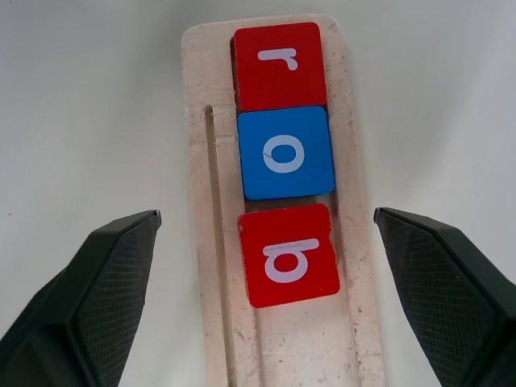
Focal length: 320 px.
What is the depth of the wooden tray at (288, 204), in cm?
12.3
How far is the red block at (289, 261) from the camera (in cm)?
11.4
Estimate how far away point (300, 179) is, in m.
0.118
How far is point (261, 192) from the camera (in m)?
0.117
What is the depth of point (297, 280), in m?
0.113
